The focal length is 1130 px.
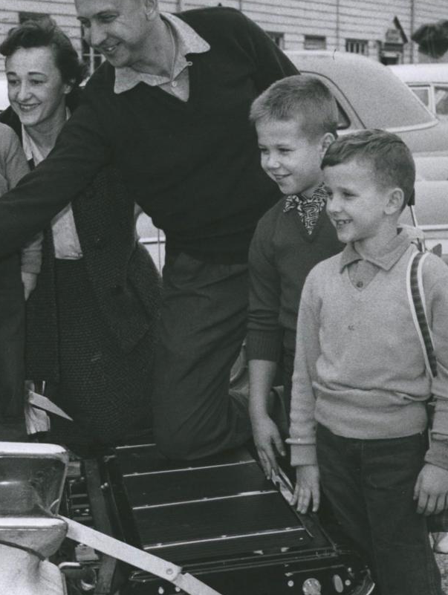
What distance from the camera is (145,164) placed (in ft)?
11.5

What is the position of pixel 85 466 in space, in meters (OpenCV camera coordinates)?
(-0.44, 0.54, 3.57)

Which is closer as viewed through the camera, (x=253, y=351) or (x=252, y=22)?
(x=253, y=351)

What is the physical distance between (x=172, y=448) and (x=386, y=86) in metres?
4.83

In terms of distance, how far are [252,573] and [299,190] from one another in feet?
3.30

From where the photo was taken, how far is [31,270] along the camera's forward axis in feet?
12.3

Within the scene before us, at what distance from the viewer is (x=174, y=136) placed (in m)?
3.47

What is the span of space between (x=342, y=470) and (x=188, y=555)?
438mm

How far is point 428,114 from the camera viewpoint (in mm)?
8331

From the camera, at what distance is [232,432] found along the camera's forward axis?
12.0 feet

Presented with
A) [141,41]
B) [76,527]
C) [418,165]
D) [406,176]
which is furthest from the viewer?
[418,165]

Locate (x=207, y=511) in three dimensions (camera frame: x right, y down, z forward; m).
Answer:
(-0.04, 0.58, 3.07)

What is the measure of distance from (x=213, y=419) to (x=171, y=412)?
0.46 ft

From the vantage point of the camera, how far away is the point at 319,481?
2943 mm

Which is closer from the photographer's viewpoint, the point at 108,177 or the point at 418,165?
the point at 108,177

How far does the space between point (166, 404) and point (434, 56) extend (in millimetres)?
22625

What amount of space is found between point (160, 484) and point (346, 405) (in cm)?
76

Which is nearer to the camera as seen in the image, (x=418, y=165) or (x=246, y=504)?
(x=246, y=504)

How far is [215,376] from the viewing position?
11.9 feet

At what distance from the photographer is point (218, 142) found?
3.50 metres

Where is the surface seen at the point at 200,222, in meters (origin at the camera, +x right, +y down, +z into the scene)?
(-0.07, -0.24, 3.61)

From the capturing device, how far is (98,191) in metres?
3.63

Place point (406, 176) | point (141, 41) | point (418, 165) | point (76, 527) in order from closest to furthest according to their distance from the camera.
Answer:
point (76, 527) < point (406, 176) < point (141, 41) < point (418, 165)
